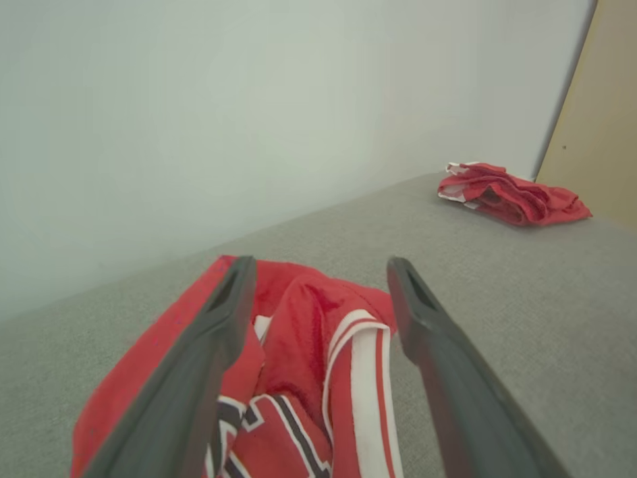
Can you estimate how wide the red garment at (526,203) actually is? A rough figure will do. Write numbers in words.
Five centimetres.
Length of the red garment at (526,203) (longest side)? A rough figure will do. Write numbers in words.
Seventeen centimetres.
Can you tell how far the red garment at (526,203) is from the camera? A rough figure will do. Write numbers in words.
Thirty-eight centimetres.
